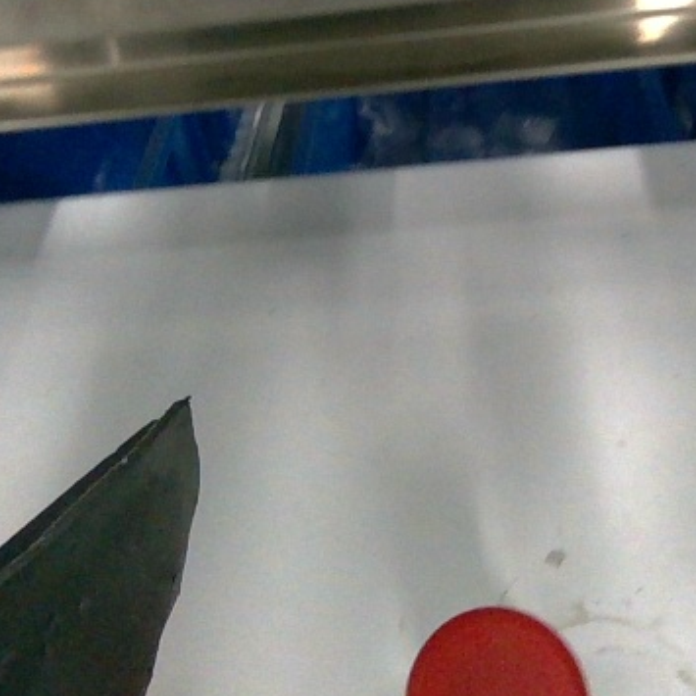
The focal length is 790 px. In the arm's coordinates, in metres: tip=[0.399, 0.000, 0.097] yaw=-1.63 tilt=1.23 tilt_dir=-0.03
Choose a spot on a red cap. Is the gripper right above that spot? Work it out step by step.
Red cap: at (498, 671)
Spot straight below the gripper: (538, 637)
Gap right in the image: about -0.010 m
Gap up in the image: about -0.006 m
Image right, in the arm's axes = (cos(yaw), sin(yaw)) = (cos(-1.63), sin(-1.63)) = (-0.059, -0.998)
Image up, in the arm's axes = (-sin(yaw), cos(yaw)) = (0.998, -0.059)
Move = gap right * image right + gap up * image up = -0.010 * (-0.059, -0.998) + (-0.006) * (0.998, -0.059) = (-0.005, 0.010) m
New position = tip + move = (0.399, 0.000) + (-0.005, 0.010) = (0.394, 0.010) m
Distance to move = sqrt((-0.005)^2 + 0.010^2) = 0.011 m
Lined up (within 0.02 m)? 0.011 < 0.02, so yes
